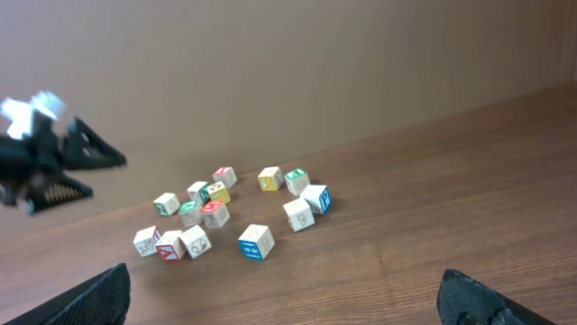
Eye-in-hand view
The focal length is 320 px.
1. If I'm looking through this camera, how far away is the point at (290, 255)? No need to be exact.
~387 mm
2. How far is the point at (365, 116) located from the point at (22, 280)? No need to be exact.
~659 mm
3. distance camera the point at (280, 243)
No need to be exact.
~414 mm
4. Determine the distance from the point at (324, 55) to the point at (290, 255). No need to be exact.
~347 mm
5. Taking 290 mm as the threshold, is the point at (22, 280) beyond it from the camera? Reply YES or NO.
YES
6. Compute the norm of the vector from the point at (280, 243) to the point at (336, 190). No need to be exact.
~129 mm
7. Can you tell how far the point at (365, 116) is from the camera? No need to be exact.
~605 mm
8. What's the range from the camera to the point at (336, 190)? No need to be exact.
~489 mm
